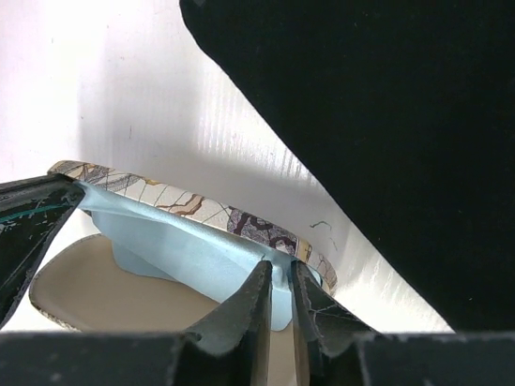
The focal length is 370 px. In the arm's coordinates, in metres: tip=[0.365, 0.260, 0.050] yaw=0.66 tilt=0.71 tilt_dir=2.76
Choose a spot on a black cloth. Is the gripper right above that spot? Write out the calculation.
Black cloth: pixel (434, 114)
Where the gripper would land: (283, 265)
Gap right in the picture: about 0.051 m
Gap up in the picture: about 0.059 m
Picture right, in the arm's axes = (cos(yaw), sin(yaw)) = (cos(0.66), sin(0.66)) = (0.790, 0.613)
Picture up, in the arm's axes = (-sin(yaw), cos(yaw)) = (-0.613, 0.790)
Move = gap right * picture right + gap up * picture up = 0.051 * (0.790, 0.613) + 0.059 * (-0.613, 0.790) = (0.004, 0.078) m
Target = tip + move = (0.365, 0.260) + (0.004, 0.078) = (0.369, 0.338) m
Distance to move = sqrt(0.004^2 + 0.078^2) = 0.078 m
Lined up (within 0.02 m)? 0.078 >= 0.02, so no
